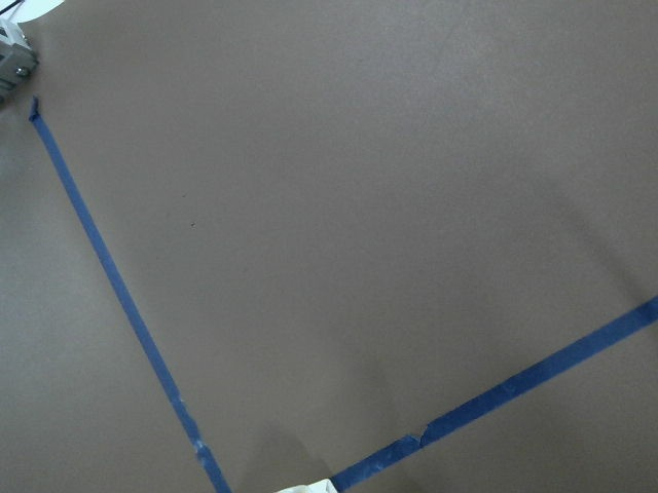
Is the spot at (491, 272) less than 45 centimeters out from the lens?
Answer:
Yes
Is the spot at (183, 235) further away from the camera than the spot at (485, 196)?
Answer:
Yes
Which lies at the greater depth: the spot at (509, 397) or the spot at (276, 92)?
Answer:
spot at (276, 92)
